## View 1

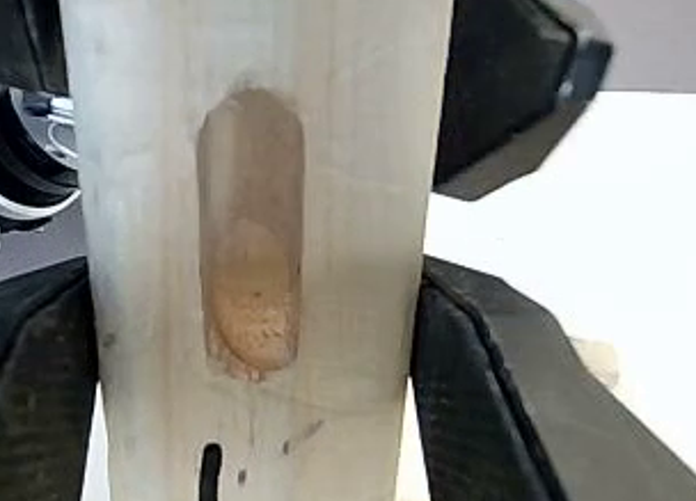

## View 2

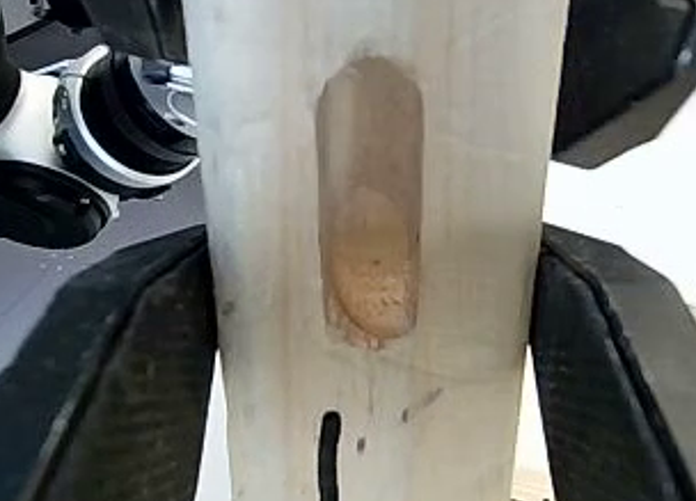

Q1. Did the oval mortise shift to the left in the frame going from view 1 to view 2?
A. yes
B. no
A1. B

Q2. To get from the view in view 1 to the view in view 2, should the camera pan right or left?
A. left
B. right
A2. A

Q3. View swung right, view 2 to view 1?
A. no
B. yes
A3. B

